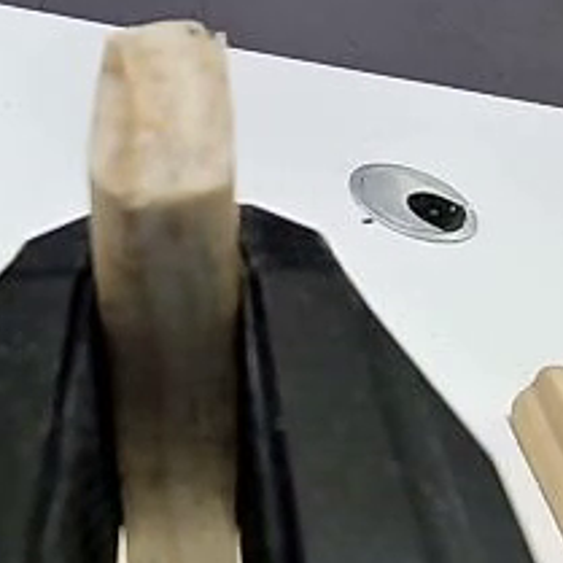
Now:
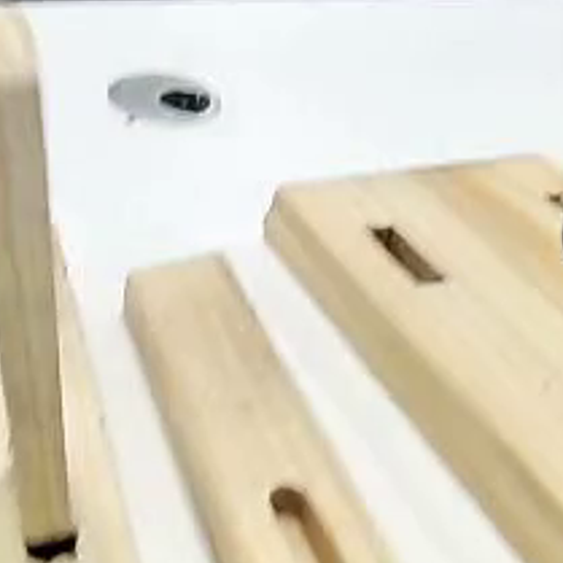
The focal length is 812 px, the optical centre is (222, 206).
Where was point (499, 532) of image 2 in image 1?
out of view
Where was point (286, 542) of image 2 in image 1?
out of view
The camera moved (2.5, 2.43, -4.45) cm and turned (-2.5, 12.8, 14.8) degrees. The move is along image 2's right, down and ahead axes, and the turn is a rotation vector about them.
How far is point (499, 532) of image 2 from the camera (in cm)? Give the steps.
In image 1: out of view, so can't triangulate
Depth by eye ≈ 20.6 cm
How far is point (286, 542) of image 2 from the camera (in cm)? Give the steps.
In image 1: out of view, so can't triangulate
Depth by eye ≈ 18.0 cm
